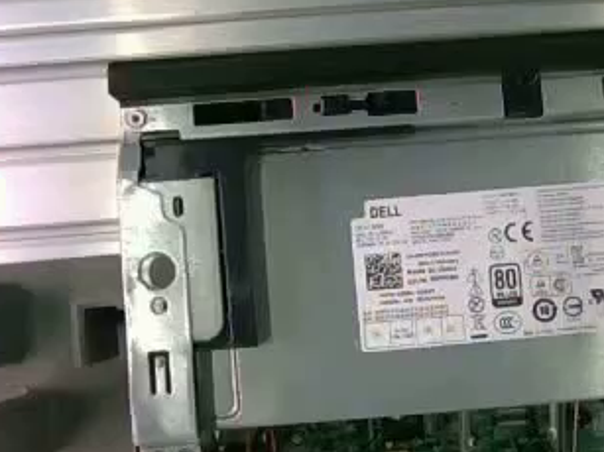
what's the real distance the point at 575,388 to the point at 429,162
Use m. Leave out the unit.
=> 0.076
Checking: how far is the point at 575,388 from my camera right now in m? Leave out the unit.
=> 0.214
Could you tell me how far apart the point at 351,8 and the point at 390,67 really are in m? Leave out the unit.
=> 0.188
Figure out whether the point at 280,73 or the point at 351,8 is nearer the camera.
=> point at 280,73
What's the distance from my viewpoint to the point at 553,150 in m? Leave out the unit.
=> 0.218
What's the depth to the point at 475,264 in m? Leave out the unit.
=> 0.217
What distance is the point at 429,162 from the camera at in m? Leave out the unit.
=> 0.219
